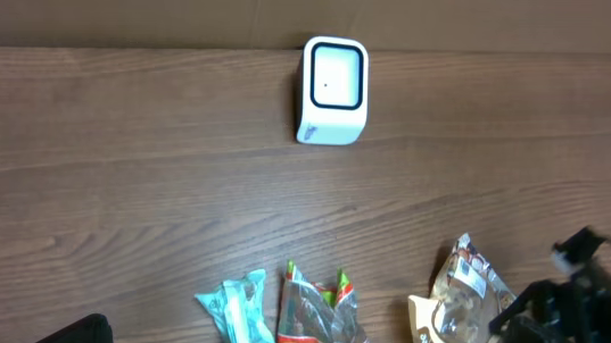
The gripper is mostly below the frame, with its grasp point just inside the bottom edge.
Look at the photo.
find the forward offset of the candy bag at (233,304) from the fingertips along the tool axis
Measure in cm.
24.6
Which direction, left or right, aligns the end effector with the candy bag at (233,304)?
left
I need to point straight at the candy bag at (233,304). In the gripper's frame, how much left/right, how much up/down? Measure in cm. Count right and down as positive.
-7.5, 20.6
